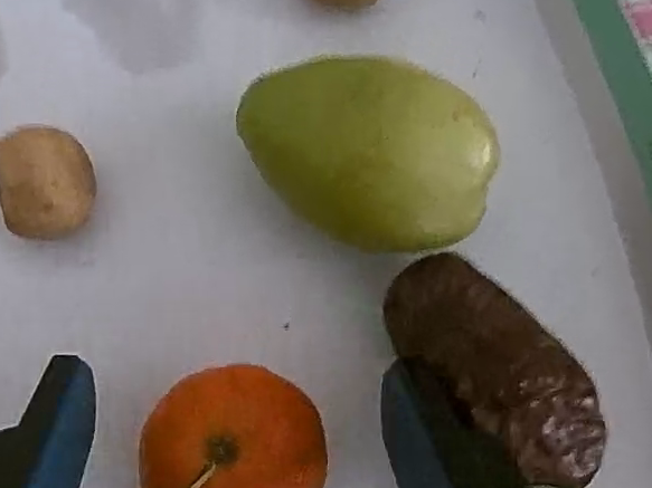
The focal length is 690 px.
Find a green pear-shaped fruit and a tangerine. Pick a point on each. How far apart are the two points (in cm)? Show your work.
Green pear-shaped fruit: at (381, 152), depth ≈ 12.0 cm
Tangerine: at (233, 455), depth ≈ 11.2 cm
Gap across the image ≈ 5.9 cm
Depth gap = 12.0 − 11.2 = 0.8 cm
Distance = √(gap across the image² + depth gap²) = √(5.9² + 0.8²) = 6.0 cm
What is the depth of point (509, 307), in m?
0.126
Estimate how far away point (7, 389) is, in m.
0.146
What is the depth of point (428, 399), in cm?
10.2
